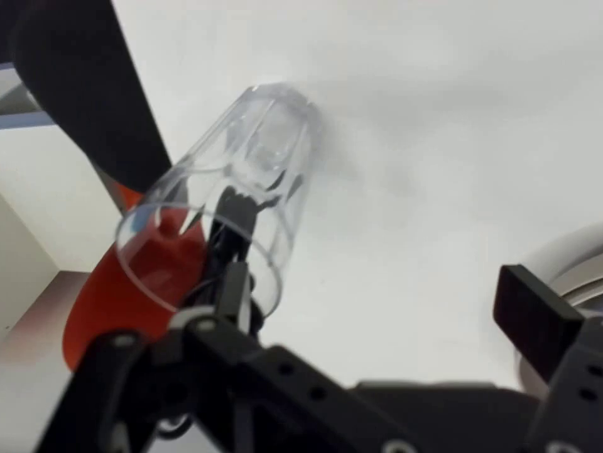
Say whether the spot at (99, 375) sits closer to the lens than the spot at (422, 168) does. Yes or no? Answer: Yes
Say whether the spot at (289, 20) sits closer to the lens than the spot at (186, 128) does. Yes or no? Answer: Yes
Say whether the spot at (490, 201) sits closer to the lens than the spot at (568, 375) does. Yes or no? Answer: No
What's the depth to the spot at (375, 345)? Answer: It's 505 millimetres away.
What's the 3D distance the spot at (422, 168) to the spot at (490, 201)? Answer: About 57 millimetres, straight-line.
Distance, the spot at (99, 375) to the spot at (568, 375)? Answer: Approximately 94 millimetres.
